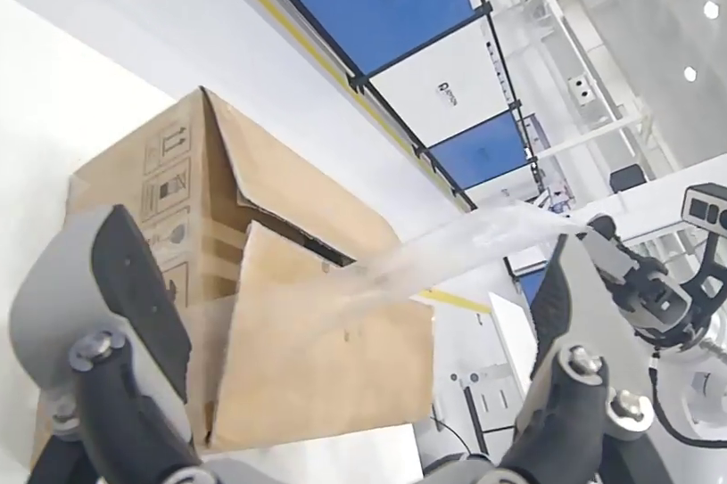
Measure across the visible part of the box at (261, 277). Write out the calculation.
Actual span ~ 27.1 cm
Edge pixels: (169, 109), (346, 432)
Span in pixels = sqrt((346 - 169)**2 + (432 - 109)**2) = 368 px
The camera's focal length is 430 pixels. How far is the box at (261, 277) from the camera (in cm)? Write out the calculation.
Depth = focal length * actual span / span in pixels = 430 * 27.1 / 368 = 31.7 cm
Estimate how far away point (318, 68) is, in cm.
278.3
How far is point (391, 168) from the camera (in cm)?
343.0
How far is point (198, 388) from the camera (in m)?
0.212
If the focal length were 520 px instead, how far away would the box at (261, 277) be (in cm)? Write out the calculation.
Depth = focal length * actual span / span in pixels = 520 * 27.1 / 368 = 38.3 cm
